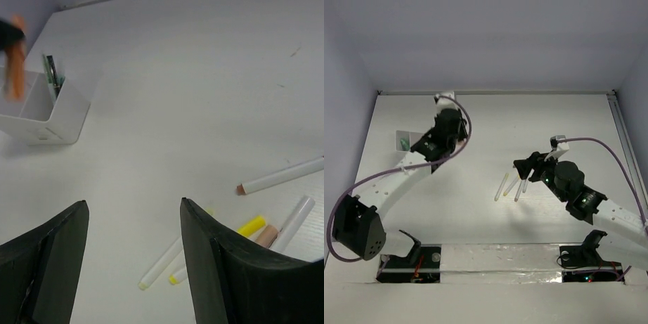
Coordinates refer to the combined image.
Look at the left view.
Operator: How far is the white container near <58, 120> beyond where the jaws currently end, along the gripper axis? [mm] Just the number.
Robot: 270
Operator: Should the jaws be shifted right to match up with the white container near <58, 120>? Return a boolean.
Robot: false
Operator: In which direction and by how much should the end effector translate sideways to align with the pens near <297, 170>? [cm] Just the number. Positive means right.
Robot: 17.0
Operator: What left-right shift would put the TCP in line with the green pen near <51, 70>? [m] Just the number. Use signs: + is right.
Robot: -0.140
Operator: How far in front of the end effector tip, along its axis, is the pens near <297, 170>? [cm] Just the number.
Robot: 10.7
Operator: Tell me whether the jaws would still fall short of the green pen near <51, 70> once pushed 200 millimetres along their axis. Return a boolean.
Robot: true
